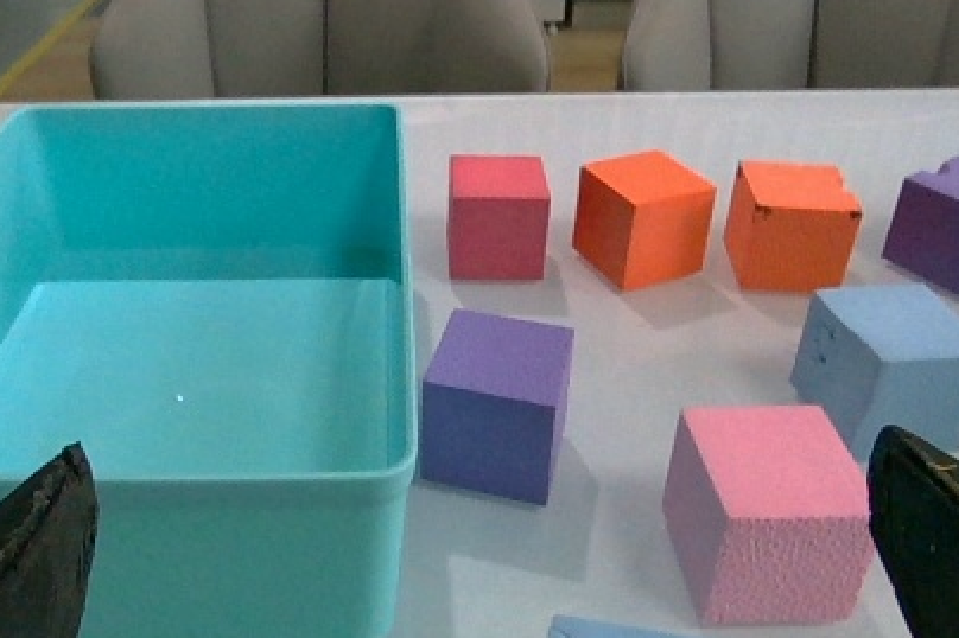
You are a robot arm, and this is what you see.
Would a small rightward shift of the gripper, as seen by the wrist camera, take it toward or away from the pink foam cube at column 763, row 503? toward
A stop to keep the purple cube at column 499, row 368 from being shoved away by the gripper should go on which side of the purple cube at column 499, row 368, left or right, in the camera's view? right
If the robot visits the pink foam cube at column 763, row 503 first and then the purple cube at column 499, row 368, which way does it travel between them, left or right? left
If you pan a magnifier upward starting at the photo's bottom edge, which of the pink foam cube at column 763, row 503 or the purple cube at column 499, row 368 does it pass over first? the pink foam cube
